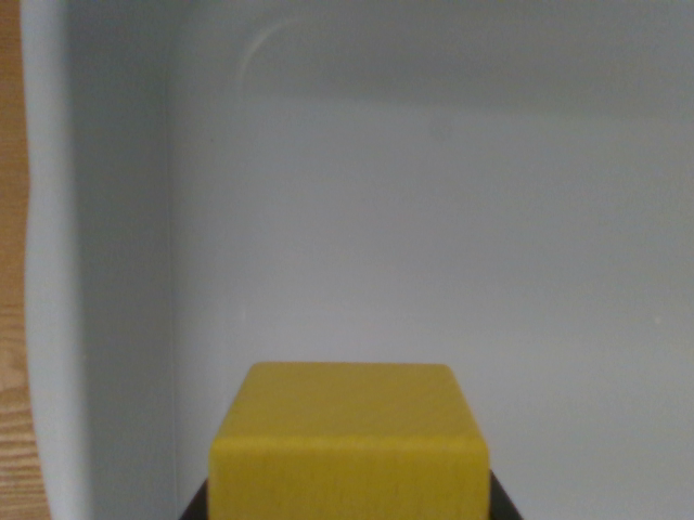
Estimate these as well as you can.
The distance between the lens and the spot at pixel <361, 258> is thirty-seven centimetres.
Measured from the camera, the spot at pixel <17, 358> is thirty-eight centimetres away.
The camera's distance to the spot at pixel <460, 60> comes out to thirty-six centimetres.
The Euclidean distance from the spot at pixel <460, 60> to the spot at pixel <17, 358> measures thirty centimetres.
The camera is separated from the spot at pixel <371, 118> by thirty-six centimetres.
